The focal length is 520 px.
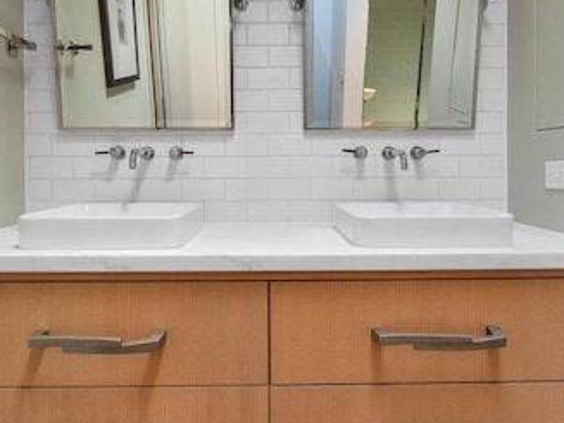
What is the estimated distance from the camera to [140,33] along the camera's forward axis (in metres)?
1.74

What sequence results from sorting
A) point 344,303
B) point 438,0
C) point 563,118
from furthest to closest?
point 438,0
point 563,118
point 344,303

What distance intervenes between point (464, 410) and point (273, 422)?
0.44 m

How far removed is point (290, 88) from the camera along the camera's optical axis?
1807mm

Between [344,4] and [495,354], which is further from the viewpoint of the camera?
[344,4]

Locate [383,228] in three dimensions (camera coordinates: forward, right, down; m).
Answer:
(1.24, 0.24, 0.04)

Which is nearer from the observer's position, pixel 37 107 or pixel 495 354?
pixel 495 354

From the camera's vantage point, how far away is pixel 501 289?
120 centimetres

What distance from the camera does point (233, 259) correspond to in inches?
45.4

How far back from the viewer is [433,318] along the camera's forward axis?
3.94 ft

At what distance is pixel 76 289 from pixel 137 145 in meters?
0.76

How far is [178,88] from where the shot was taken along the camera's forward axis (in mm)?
1773

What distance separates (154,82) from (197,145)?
0.27 m

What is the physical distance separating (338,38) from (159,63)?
2.06ft

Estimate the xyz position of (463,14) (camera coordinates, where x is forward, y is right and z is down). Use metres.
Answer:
(1.77, 0.64, -0.69)

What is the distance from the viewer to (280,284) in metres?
1.19

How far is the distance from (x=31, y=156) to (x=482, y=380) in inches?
61.7

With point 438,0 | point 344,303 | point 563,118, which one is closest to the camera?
point 344,303

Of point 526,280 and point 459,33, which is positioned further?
point 459,33

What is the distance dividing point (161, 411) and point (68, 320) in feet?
0.96

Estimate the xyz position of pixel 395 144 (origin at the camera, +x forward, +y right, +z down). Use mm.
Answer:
(1842, 407, -245)

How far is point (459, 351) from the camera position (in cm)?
120

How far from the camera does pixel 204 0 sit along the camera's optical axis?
1714 millimetres
